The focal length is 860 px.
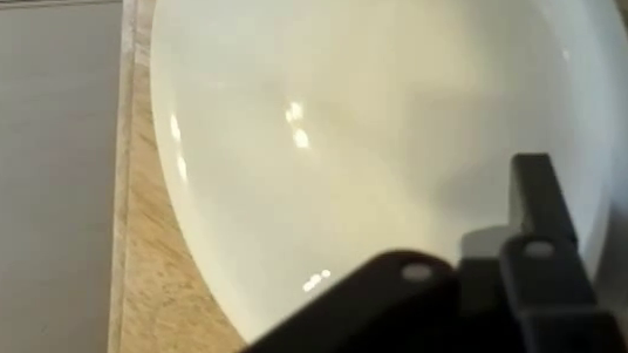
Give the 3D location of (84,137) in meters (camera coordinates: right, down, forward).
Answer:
(-0.351, -0.063, 1.397)

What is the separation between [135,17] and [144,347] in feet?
0.403

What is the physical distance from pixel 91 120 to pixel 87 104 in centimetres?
2.9

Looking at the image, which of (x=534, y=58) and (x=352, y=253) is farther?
(x=352, y=253)

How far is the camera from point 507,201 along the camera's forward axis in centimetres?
18.2

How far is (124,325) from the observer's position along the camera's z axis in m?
0.337

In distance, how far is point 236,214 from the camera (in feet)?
0.734

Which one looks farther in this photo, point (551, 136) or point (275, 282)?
point (275, 282)

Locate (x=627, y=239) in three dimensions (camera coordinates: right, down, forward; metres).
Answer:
(0.052, 0.011, 0.139)

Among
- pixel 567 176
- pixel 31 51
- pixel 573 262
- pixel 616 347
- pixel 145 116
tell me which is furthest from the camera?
pixel 31 51

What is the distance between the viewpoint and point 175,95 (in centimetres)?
22.2

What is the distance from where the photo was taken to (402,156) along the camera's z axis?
20.1 cm

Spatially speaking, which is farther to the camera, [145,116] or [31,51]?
[31,51]

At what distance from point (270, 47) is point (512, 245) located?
10.1cm

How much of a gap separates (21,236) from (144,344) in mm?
1139

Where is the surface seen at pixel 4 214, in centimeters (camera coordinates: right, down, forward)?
(-45.5, 5.2, 136.4)

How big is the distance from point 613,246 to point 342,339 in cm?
5.7

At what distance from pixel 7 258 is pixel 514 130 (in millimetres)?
1337

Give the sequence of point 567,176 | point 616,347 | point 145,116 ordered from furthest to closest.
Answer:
point 145,116 → point 567,176 → point 616,347

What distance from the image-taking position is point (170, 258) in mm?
304

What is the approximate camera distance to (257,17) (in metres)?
0.207

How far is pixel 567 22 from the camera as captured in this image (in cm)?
14.8

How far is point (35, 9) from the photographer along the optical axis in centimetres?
125.5
